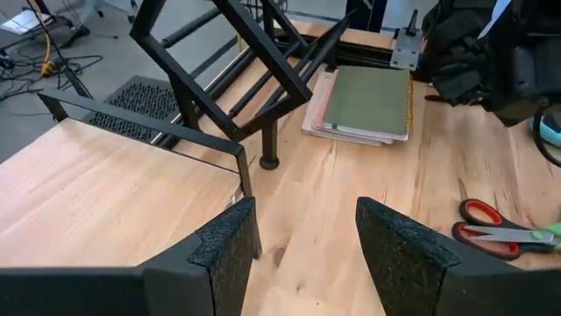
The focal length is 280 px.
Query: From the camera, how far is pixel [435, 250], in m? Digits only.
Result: 0.065
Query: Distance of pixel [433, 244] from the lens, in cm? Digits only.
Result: 6.8
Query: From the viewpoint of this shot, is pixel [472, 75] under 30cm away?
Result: Nope.
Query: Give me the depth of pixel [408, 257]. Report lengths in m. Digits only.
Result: 0.071
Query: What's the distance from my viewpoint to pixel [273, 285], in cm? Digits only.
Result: 30.8
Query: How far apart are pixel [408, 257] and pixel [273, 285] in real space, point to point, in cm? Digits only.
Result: 26.5
